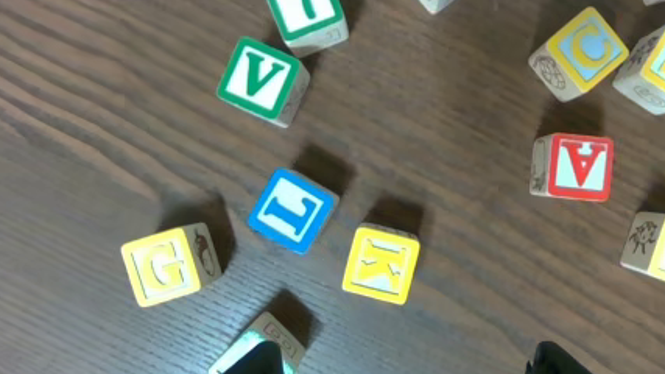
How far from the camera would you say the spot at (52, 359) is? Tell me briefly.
Looks like 278 millimeters.

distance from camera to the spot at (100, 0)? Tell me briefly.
Looks like 275 millimeters.

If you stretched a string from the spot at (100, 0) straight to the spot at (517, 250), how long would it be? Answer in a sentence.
My estimate is 249 millimeters.

